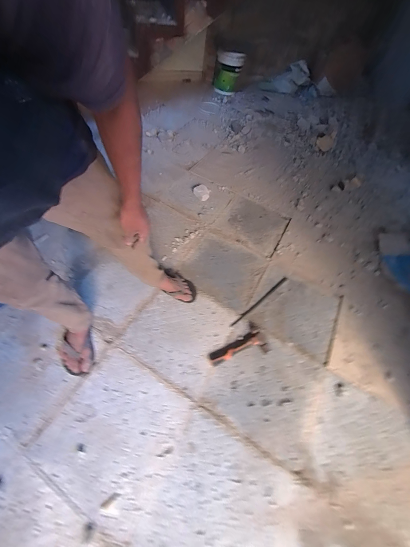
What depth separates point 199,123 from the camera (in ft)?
6.41

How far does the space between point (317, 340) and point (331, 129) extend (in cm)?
190.5

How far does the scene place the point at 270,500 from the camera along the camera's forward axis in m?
0.78

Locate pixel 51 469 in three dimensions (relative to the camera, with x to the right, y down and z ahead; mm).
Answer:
(-462, 580, 743)

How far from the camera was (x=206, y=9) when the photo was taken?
1.56m

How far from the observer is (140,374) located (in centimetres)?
91.0

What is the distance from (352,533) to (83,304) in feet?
3.58

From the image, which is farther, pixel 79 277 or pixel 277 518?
pixel 79 277

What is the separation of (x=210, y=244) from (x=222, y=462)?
0.90 metres

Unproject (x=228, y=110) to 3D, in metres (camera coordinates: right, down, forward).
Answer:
(0.228, -1.581, 2.115)

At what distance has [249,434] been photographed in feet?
2.83

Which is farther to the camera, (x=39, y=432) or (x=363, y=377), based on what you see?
(x=363, y=377)

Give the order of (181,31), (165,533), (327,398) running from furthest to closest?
(181,31) > (327,398) > (165,533)

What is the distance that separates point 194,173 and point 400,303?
4.594ft

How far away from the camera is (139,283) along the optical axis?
1.09 metres

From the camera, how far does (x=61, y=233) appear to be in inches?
46.87

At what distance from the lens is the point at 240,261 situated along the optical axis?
1.24 m

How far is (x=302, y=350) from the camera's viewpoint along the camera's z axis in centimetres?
103.5

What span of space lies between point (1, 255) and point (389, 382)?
1361mm

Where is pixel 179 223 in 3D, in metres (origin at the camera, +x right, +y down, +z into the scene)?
(-0.148, -0.302, 1.324)

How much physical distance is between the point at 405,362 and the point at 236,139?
1788mm

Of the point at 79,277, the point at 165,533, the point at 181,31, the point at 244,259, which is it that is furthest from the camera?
the point at 181,31

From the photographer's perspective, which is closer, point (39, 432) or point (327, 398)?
point (39, 432)
